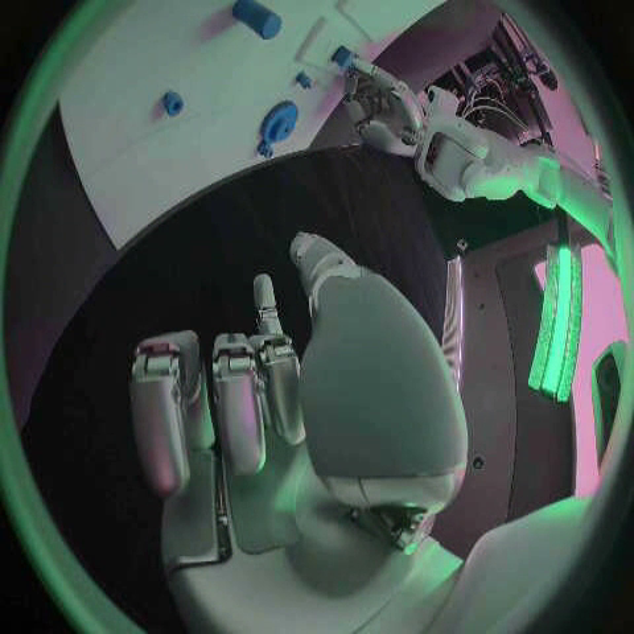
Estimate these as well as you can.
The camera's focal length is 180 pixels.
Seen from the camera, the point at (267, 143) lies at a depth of 20.8 centimeters.
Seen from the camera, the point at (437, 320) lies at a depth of 150.2 centimeters.
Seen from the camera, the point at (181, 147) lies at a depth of 11.6 centimeters.
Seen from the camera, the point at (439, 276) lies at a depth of 174.5 centimeters.
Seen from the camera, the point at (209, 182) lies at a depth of 19.9 centimeters.
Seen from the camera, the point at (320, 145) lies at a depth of 36.4 centimeters.
